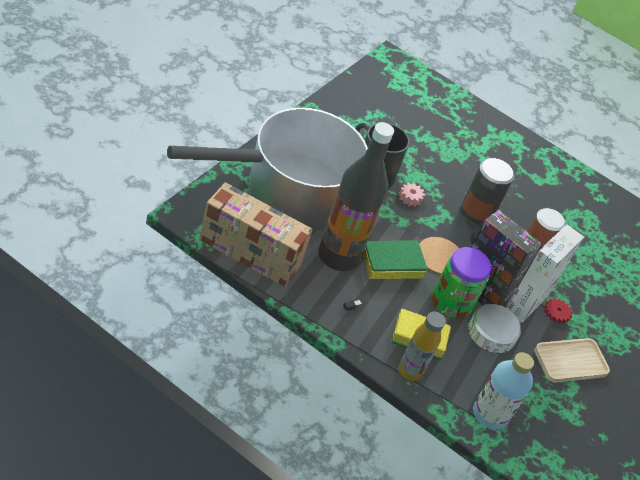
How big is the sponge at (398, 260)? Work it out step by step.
Physical span ~ 10.7 cm
Edges: (364, 260), (424, 260)
Span in the image = 424 - 364 = 60 px
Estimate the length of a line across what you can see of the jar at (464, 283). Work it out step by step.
Physical span ~ 7.3 cm
Edges: (442, 272), (481, 292)
Span in the image = sqrt((481 - 442)**2 + (292 - 272)**2) = 44 px
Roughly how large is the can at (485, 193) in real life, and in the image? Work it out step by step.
Physical span ~ 13.3 cm
Edges: (470, 223), (502, 161)
Span in the image = sqrt((502 - 470)**2 + (223 - 161)**2) = 70 px
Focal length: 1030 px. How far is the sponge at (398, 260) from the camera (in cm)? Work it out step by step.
Distance = focal length * physical span / span in the image = 1030 * 10.7 / 60 = 183.7 cm
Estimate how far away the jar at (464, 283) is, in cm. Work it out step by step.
Distance = focal length * physical span / span in the image = 1030 * 7.3 / 44 = 170.9 cm
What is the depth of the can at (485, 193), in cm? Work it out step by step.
Distance = focal length * physical span / span in the image = 1030 * 13.3 / 70 = 195.7 cm
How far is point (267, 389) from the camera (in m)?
2.37
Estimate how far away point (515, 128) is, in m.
2.18
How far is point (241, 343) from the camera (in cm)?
243.7
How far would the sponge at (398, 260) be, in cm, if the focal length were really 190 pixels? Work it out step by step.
Distance = focal length * physical span / span in the image = 190 * 10.7 / 60 = 33.9 cm
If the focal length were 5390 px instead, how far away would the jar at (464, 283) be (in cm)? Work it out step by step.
Distance = focal length * physical span / span in the image = 5390 * 7.3 / 44 = 894.2 cm
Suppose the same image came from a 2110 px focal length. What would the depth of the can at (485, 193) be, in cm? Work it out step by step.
Distance = focal length * physical span / span in the image = 2110 * 13.3 / 70 = 400.9 cm
